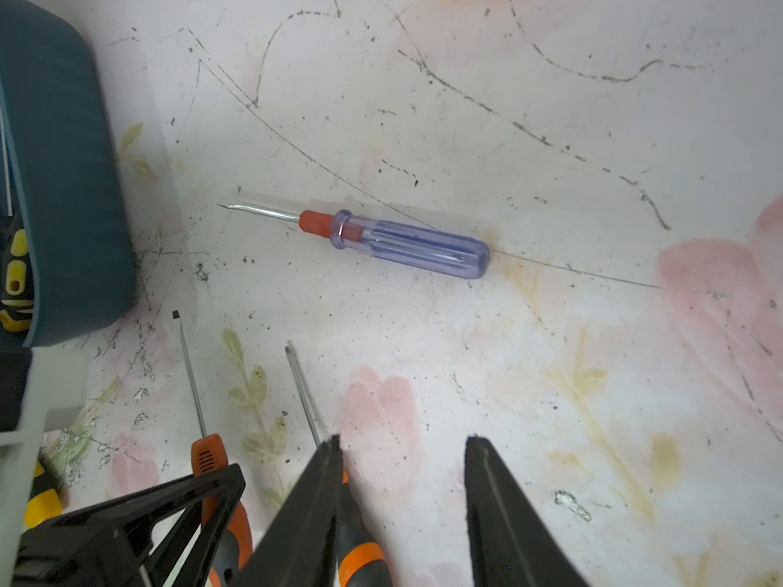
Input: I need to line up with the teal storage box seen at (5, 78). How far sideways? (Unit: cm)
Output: left: 23.0 cm
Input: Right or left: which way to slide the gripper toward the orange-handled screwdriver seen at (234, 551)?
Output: left
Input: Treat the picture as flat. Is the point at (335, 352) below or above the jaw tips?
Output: above
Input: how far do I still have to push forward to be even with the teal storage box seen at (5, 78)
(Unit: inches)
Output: ~6.6 in
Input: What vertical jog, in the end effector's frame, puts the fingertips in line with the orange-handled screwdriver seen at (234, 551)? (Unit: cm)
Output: down: 14.9 cm
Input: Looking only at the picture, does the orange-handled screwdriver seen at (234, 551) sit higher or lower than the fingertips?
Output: lower
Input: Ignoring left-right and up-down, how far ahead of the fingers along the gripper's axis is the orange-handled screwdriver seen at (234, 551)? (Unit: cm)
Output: ~5.3 cm
